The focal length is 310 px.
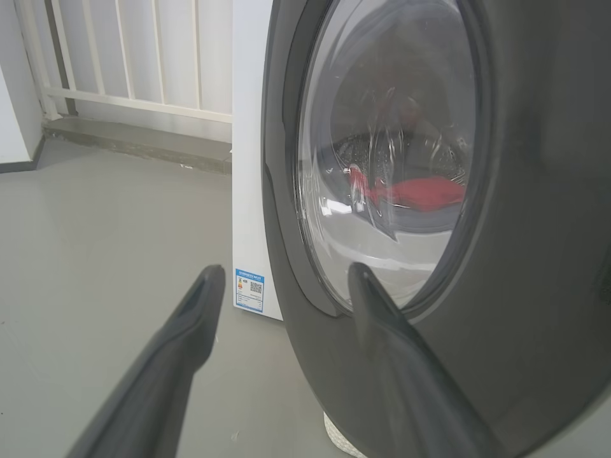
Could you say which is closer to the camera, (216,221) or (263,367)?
(263,367)

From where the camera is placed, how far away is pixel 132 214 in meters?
1.089

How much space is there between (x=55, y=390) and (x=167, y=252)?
45.8cm

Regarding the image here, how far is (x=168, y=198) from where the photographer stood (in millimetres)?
1203

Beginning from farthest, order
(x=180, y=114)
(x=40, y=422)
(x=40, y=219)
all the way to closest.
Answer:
(x=180, y=114), (x=40, y=219), (x=40, y=422)

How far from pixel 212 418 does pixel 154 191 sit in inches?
38.25

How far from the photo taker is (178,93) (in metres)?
1.356

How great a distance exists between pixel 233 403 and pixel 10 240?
0.895 meters

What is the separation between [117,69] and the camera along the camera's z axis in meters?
1.355

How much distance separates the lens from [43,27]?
128.7 centimetres

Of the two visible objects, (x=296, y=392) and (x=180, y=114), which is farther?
(x=180, y=114)

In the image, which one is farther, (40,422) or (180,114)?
(180,114)

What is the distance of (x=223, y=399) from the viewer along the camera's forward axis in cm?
55.7

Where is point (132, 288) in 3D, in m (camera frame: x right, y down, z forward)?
(-0.450, 0.156, 0.771)

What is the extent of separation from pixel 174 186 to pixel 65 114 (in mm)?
843

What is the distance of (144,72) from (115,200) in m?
0.601

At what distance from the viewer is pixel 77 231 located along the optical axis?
96.3cm

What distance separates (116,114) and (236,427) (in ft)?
5.253

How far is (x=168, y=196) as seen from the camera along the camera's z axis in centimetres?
121.2

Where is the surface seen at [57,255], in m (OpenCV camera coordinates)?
(-0.722, 0.077, 0.846)

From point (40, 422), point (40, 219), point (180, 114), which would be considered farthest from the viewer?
point (180, 114)

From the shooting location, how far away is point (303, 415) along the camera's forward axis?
1.818ft

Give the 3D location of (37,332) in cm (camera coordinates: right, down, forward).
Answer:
(-58.9, 22.7, 62.0)
